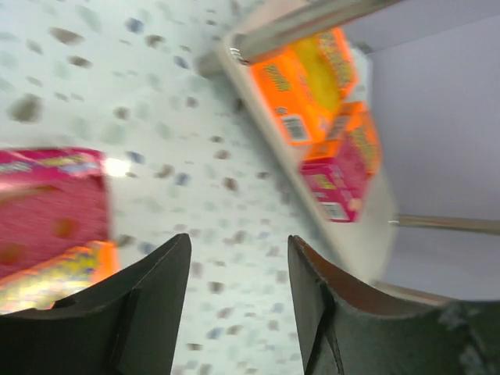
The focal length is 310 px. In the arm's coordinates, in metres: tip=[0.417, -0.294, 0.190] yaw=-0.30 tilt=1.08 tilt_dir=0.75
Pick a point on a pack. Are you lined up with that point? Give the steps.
Pack: pixel (48, 219)
Going straight down, the gripper lands at: (107, 219)
Gap right in the picture ≈ -0.054 m
Gap up in the picture ≈ 0.005 m
Picture right, in the arm's axes = (cos(yaw), sin(yaw)) = (cos(-0.30), sin(-0.30)) = (0.955, -0.296)
Picture up, in the arm's axes = (-sin(yaw), cos(yaw)) = (0.296, 0.955)
Move = gap right * picture right + gap up * picture up = -0.054 * (0.955, -0.296) + 0.005 * (0.296, 0.955) = (-0.050, 0.021) m
Goal = tip + move = (0.417, -0.294) + (-0.050, 0.021) = (0.367, -0.273) m
Length of the move = sqrt((-0.050)^2 + 0.021^2) = 0.054 m
Lined up (within 0.02 m)? 0.054 >= 0.02, so no
